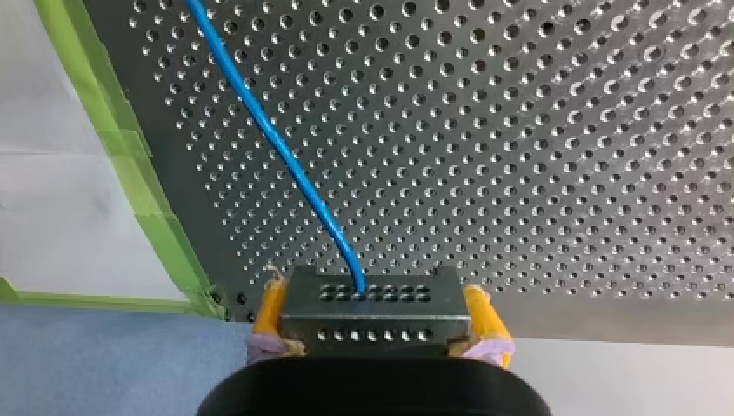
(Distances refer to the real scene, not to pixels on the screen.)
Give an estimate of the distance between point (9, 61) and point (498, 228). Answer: Roughly 40.6 centimetres.
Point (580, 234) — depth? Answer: Roughly 40.8 centimetres.
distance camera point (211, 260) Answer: Roughly 51.5 centimetres.
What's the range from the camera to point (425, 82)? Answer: Roughly 35.1 centimetres.
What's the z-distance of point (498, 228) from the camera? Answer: Roughly 42.0 centimetres.
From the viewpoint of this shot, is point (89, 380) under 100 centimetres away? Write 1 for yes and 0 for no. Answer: 1
